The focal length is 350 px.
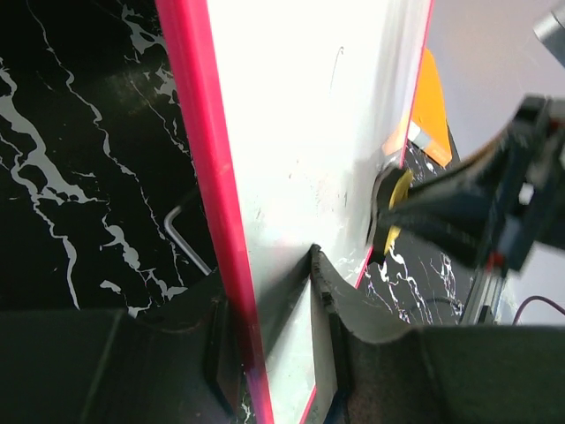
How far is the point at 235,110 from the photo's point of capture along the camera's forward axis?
0.073m

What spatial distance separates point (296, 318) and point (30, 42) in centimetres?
19.9

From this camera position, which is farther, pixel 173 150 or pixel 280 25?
pixel 173 150

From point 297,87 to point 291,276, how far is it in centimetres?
6.6

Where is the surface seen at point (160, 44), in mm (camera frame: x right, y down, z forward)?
(-87, -120, 239)

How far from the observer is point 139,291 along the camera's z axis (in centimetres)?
19.7

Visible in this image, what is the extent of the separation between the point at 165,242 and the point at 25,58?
12.2 centimetres

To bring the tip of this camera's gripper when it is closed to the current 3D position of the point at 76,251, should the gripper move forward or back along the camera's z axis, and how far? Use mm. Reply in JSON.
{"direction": "forward", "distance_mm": 29}

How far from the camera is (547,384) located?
0.101 ft

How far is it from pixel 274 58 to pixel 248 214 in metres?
0.039

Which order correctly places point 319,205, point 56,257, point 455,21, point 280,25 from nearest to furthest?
point 280,25, point 319,205, point 56,257, point 455,21

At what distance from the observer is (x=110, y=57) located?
0.212 meters

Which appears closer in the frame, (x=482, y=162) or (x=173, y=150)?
(x=482, y=162)

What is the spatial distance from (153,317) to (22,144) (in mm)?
151

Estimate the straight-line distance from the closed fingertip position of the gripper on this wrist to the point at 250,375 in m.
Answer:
0.048

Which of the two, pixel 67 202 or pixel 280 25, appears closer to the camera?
pixel 280 25

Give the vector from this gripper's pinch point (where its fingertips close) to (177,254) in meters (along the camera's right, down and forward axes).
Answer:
(-0.066, 0.006, 0.070)

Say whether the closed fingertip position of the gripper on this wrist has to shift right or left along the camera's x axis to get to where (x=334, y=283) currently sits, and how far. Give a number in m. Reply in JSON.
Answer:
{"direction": "right", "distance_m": 0.017}

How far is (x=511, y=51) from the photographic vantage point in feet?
2.062

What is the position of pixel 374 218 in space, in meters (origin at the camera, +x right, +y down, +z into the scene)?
(0.075, 0.003, 0.284)

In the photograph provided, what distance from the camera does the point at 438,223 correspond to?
0.252 meters

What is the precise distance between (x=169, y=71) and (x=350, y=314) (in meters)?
0.223

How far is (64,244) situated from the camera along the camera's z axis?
175 millimetres

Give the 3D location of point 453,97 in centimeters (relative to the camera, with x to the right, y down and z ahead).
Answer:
(35.2, -24.4, 70.9)

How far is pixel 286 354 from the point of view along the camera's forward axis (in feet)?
0.475

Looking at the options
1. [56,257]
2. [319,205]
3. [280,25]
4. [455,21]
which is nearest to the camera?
[280,25]

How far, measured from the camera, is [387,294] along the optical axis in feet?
1.305
